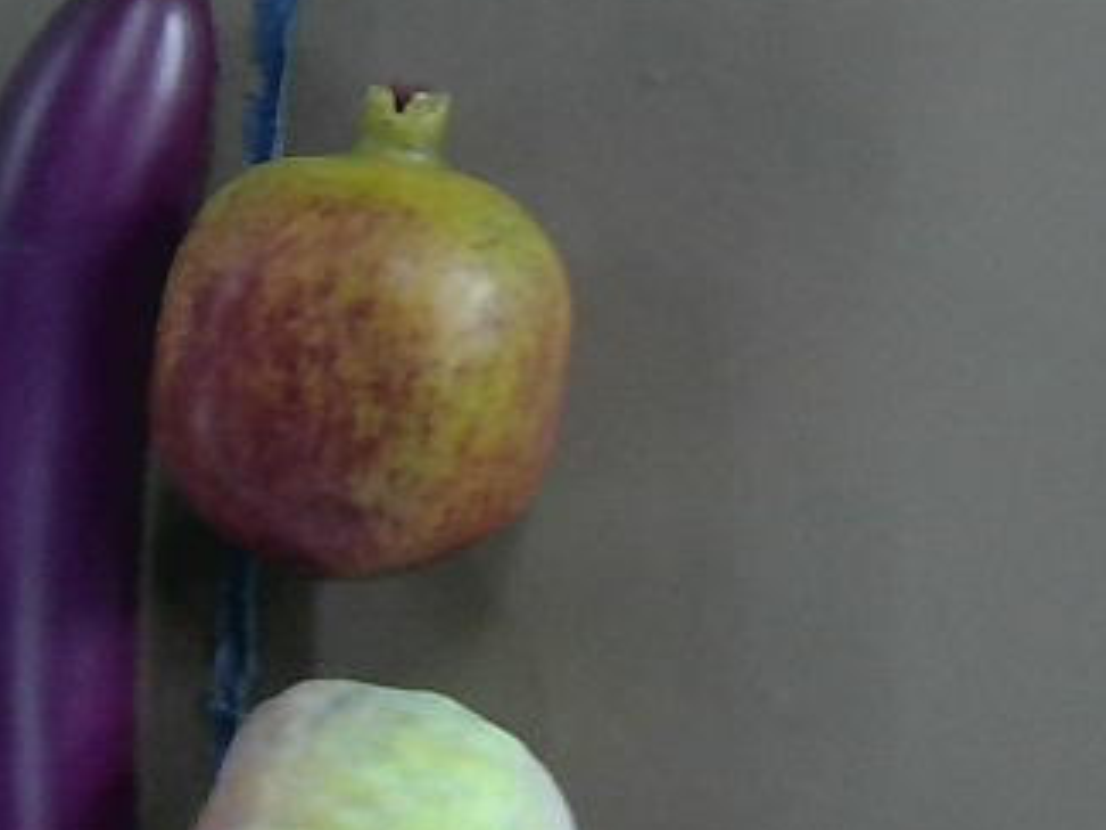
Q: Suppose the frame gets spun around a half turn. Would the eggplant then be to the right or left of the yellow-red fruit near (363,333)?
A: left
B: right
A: B
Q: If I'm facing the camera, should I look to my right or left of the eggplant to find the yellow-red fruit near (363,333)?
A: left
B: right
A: A
